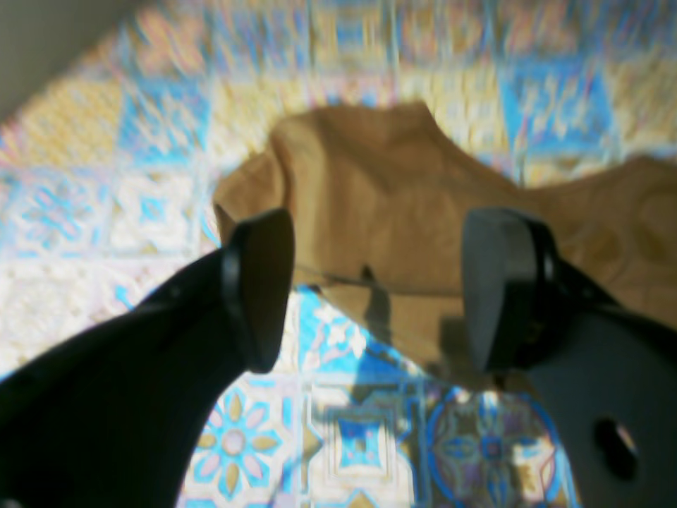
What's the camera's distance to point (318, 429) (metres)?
0.270 m

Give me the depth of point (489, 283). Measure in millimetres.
84 mm

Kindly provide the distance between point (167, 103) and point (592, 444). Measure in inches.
17.1 in

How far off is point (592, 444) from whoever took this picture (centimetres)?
6.4 cm

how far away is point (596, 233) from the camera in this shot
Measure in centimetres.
26.4 cm

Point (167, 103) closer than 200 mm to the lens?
no

